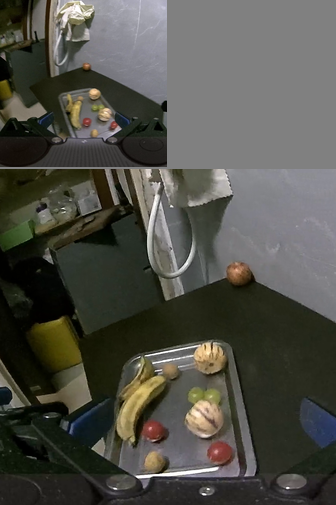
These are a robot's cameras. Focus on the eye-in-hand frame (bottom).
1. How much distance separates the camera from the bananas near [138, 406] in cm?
41.8
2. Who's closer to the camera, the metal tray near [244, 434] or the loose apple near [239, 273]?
metal tray
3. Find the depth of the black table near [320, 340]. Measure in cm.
51.3
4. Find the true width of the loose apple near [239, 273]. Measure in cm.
6.2
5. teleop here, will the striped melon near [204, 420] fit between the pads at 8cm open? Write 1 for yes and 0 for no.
1
